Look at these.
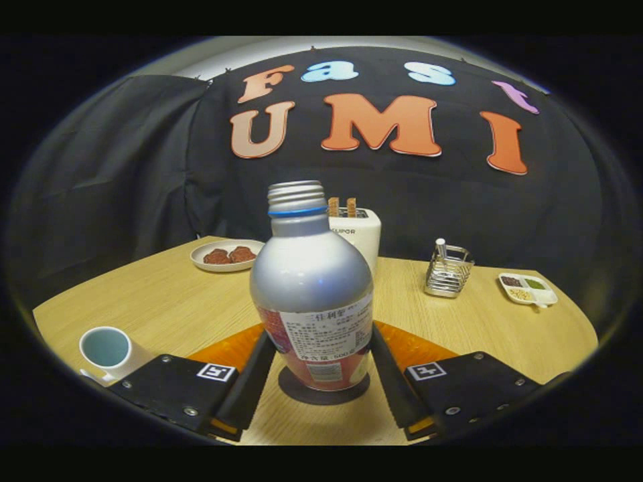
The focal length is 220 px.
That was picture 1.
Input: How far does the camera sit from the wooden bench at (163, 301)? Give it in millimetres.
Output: 327 millimeters
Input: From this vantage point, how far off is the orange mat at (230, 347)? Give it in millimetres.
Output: 101 millimeters
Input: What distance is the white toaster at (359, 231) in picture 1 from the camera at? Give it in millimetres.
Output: 387 millimeters
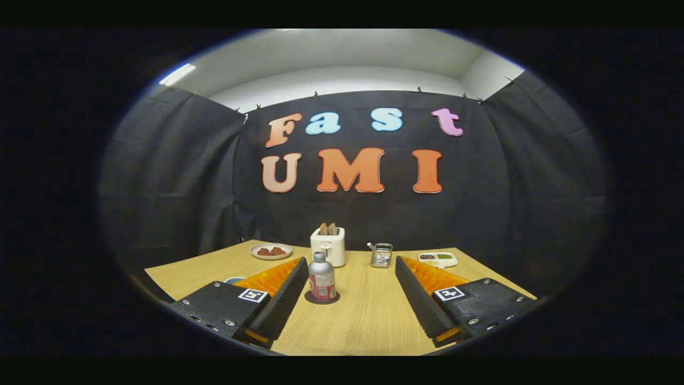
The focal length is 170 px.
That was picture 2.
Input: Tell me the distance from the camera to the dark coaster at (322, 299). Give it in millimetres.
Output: 414 millimeters
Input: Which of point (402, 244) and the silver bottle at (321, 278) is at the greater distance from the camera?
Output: Point (402, 244)
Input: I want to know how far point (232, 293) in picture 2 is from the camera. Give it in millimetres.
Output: 69 millimeters
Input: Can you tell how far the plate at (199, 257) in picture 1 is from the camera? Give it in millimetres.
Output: 513 millimeters
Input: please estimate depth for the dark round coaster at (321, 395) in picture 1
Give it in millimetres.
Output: 171 millimeters
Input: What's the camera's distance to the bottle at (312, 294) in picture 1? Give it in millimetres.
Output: 88 millimeters
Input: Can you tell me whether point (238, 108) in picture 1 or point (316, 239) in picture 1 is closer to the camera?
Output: Point (316, 239) in picture 1
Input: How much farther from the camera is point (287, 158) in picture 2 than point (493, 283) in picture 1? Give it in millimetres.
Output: 585 millimeters
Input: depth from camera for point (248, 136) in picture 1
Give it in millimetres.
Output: 729 millimeters
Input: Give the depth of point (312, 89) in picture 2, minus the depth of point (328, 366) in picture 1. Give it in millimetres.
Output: 1044 millimeters
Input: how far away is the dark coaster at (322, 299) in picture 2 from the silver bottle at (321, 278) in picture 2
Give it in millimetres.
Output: 102 millimeters
